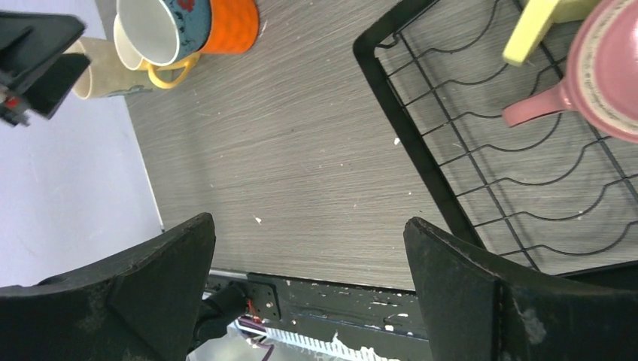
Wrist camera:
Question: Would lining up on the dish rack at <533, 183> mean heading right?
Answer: yes

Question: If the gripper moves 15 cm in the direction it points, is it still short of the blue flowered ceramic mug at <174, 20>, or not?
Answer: yes

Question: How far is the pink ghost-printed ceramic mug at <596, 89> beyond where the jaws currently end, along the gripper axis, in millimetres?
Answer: 57

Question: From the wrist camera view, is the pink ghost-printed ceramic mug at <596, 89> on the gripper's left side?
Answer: no

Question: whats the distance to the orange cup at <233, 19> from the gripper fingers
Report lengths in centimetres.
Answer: 35

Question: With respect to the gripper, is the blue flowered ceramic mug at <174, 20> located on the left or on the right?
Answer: left

